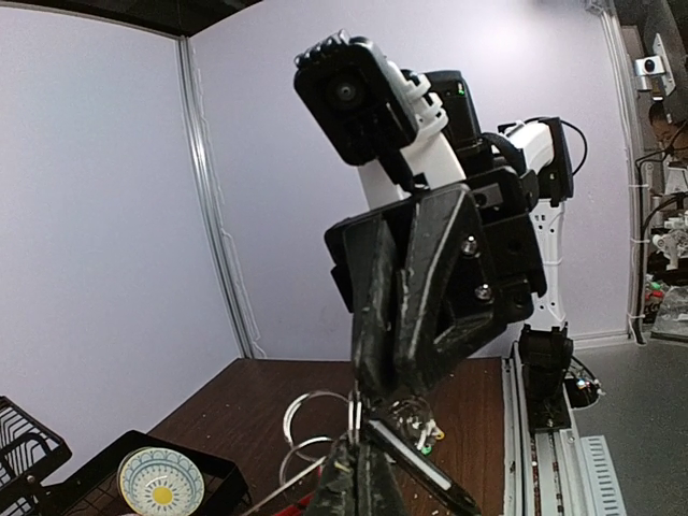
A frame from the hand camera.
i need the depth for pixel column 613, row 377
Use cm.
53.7

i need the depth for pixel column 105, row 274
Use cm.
62.2

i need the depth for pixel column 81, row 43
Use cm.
52.5

